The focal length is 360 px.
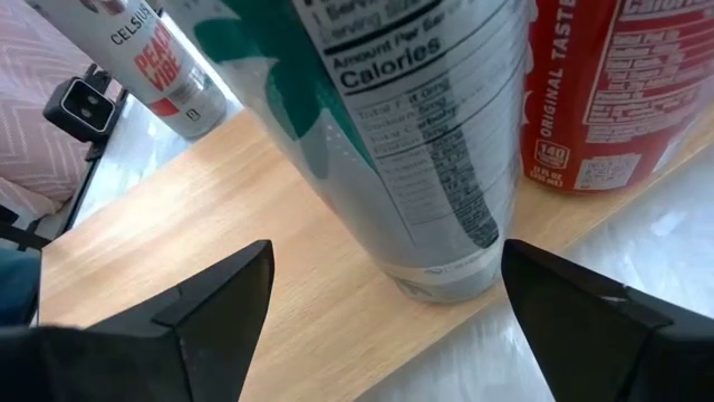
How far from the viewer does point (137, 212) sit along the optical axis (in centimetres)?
23.2

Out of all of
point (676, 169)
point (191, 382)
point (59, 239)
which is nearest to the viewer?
point (191, 382)

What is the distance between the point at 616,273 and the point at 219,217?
0.669ft

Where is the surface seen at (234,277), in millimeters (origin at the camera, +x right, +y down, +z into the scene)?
(-26, 17, 78)

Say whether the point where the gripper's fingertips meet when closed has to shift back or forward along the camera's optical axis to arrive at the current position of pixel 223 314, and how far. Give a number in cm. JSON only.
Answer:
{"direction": "back", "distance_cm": 3.7}

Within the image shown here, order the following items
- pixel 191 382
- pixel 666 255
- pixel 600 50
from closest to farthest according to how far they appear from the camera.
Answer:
pixel 191 382 < pixel 600 50 < pixel 666 255

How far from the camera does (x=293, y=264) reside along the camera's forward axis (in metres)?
0.175

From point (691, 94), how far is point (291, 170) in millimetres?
167

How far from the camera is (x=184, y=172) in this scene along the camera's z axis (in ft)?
0.776

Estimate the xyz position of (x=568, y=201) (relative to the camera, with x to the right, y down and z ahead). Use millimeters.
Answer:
(86, 1, 147)

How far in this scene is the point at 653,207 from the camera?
17.7cm

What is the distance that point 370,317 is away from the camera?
0.151 metres

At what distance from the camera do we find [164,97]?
28.6 cm

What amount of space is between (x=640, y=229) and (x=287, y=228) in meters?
0.173

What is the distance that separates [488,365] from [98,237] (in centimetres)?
24.1

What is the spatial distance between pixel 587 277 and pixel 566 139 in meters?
0.052

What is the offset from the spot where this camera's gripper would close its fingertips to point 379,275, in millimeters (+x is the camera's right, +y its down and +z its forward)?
(0, 14, 49)

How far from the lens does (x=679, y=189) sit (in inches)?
6.95

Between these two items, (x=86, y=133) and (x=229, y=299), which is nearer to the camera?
(x=229, y=299)

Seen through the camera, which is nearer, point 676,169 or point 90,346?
point 90,346

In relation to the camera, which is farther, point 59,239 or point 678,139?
point 59,239

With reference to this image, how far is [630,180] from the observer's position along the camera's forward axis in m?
0.132

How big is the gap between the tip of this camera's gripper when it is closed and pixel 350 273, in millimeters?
57

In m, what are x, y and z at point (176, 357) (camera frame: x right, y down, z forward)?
(-0.028, 0.025, 0.056)

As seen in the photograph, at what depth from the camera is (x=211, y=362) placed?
0.223ft

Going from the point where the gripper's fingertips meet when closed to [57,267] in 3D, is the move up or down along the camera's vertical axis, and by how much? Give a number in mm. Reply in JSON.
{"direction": "down", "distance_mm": 25}

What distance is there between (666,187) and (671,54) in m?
0.126
